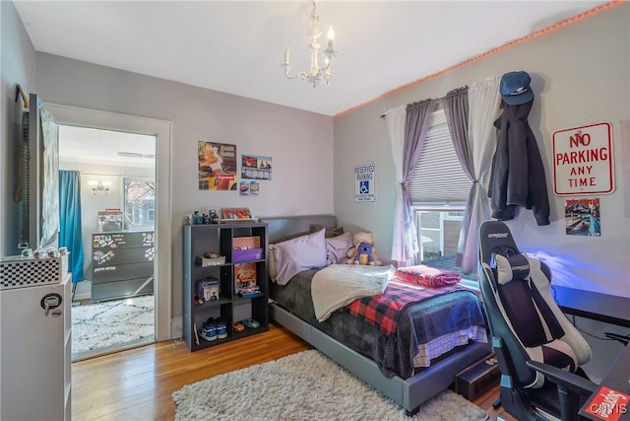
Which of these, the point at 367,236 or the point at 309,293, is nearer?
the point at 309,293

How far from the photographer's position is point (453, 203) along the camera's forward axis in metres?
2.71

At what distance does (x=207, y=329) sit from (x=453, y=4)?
127 inches

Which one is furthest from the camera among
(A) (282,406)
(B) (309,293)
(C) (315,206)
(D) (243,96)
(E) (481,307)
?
(C) (315,206)

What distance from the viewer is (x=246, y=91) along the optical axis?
311 cm

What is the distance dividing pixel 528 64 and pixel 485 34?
409 mm

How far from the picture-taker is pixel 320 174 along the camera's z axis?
391 centimetres

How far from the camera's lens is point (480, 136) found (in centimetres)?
237

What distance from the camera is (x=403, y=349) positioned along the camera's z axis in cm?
180

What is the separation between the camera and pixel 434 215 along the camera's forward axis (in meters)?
2.99

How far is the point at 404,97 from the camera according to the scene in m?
3.07

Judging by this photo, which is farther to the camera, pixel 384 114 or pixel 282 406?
pixel 384 114

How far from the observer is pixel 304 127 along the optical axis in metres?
3.75

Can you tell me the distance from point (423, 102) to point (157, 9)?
7.58ft

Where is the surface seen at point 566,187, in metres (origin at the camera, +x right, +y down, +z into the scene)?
(1.74, -0.16, 2.00)

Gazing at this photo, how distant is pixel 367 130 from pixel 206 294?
257 cm

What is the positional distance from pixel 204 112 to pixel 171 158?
0.60 metres

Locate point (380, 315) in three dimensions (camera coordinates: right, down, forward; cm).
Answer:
(44, 71, 195)

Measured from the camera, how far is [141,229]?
4980 millimetres

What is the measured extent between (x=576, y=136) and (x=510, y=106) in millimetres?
460

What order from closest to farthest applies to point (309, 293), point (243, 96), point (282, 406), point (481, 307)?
1. point (282, 406)
2. point (481, 307)
3. point (309, 293)
4. point (243, 96)

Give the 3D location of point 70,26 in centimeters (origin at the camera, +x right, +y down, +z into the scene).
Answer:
(-169, -128, 200)
